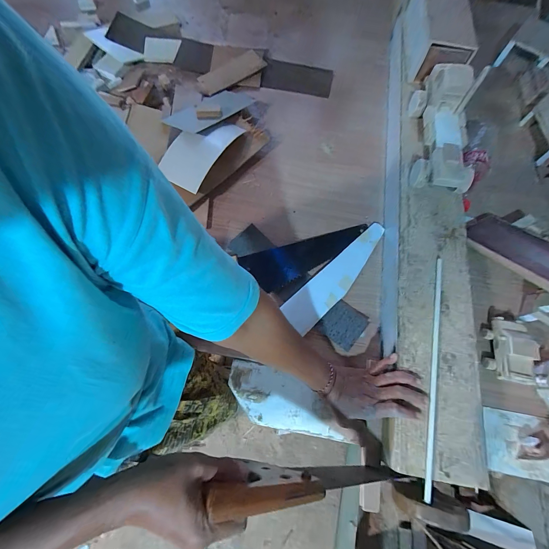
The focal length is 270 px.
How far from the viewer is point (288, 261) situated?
0.501 metres

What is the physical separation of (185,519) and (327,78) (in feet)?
2.942

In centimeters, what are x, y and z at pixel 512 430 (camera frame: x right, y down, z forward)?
(37.8, 24.7, 42.4)

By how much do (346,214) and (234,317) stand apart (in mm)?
401

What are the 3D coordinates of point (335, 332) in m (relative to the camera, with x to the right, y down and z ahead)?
(0.105, 0.100, 0.460)

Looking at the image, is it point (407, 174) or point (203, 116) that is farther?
point (203, 116)

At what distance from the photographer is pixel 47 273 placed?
13.2 cm

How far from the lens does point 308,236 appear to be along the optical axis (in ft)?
1.742

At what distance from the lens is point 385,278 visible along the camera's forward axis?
1.680 ft

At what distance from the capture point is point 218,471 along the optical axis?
0.791 feet

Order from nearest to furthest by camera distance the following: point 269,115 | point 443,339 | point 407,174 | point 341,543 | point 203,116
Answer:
point 443,339 → point 407,174 → point 203,116 → point 269,115 → point 341,543

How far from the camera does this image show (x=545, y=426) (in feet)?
1.396

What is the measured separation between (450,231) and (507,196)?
254 millimetres

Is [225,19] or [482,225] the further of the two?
[225,19]

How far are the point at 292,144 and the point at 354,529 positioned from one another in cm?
126.9

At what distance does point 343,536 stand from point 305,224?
111.3 centimetres

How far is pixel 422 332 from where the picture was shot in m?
0.402

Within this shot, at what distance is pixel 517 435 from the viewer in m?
0.421

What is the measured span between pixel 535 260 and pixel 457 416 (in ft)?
1.009

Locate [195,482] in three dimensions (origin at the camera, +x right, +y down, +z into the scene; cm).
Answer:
(-6.7, 17.6, 22.7)

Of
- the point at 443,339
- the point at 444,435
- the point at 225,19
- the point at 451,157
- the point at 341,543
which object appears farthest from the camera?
the point at 341,543

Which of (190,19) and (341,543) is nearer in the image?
(190,19)

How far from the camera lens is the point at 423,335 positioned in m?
0.401
